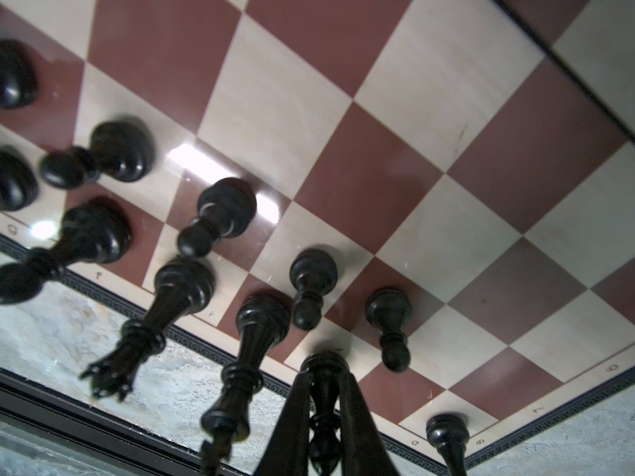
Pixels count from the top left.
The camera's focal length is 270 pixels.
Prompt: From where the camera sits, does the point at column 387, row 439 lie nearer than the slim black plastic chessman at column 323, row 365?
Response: No.

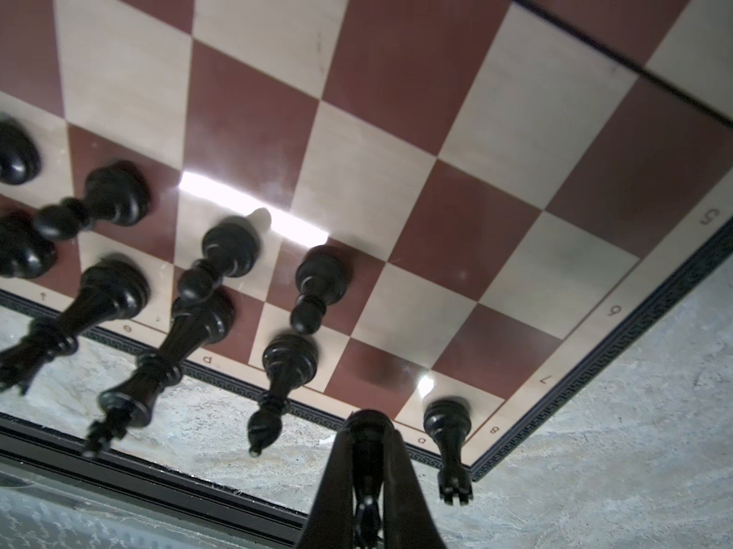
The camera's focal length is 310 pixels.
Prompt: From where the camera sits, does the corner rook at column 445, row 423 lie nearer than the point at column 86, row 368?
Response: Yes.

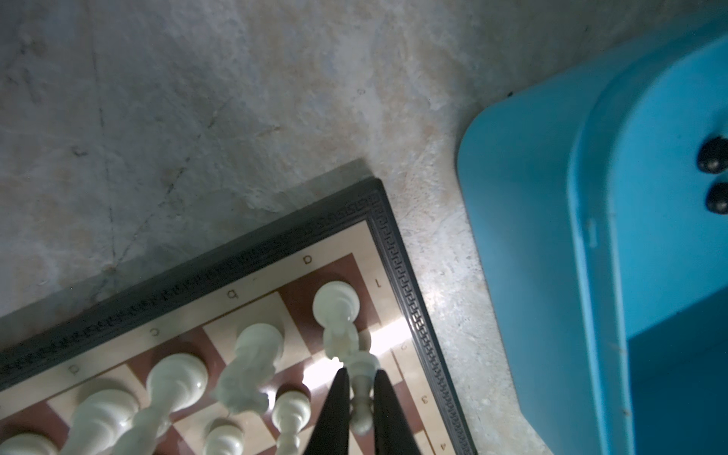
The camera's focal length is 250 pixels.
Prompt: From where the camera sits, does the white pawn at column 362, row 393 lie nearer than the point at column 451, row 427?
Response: Yes.

